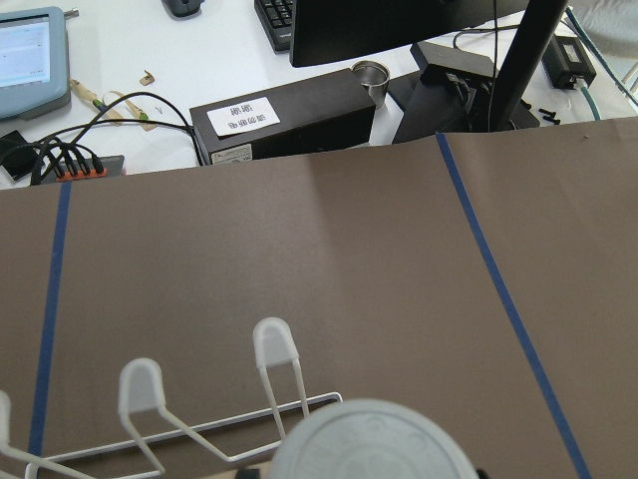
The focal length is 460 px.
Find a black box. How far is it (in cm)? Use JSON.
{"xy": [324, 112], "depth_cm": 58.8}
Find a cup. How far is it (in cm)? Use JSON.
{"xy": [373, 75], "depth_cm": 65.9}
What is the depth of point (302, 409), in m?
0.362
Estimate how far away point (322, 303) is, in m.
0.411
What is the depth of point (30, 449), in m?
0.336
